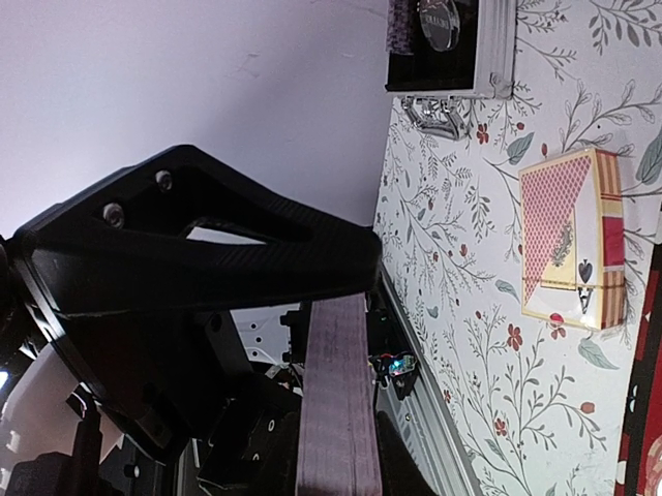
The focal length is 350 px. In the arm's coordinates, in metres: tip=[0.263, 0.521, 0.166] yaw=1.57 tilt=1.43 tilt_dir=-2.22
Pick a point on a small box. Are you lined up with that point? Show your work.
Small box: pixel (573, 268)
Going straight down, the gripper lands at: (337, 426)
Gap right in the image ≈ -0.030 m (measured in the arm's xy plane; from this camera angle, the point appears right of the landing spot)
Gap up in the image ≈ 0.049 m
Image right, in the arm's axes = (cos(yaw), sin(yaw)) = (cos(1.57), sin(1.57)) = (0.001, 1.000)
Image up, in the arm's axes = (-sin(yaw), cos(yaw)) = (-1.000, 0.001)
Move = gap right * image right + gap up * image up = -0.030 * (0.001, 1.000) + 0.049 * (-1.000, 0.001) = (-0.049, -0.030) m
New position = tip + move = (0.263, 0.521) + (-0.049, -0.030) = (0.214, 0.491) m
Length of the move = sqrt((-0.049)^2 + (-0.030)^2) = 0.057 m
Lined up (within 0.02 m)? 0.057 >= 0.02, so no
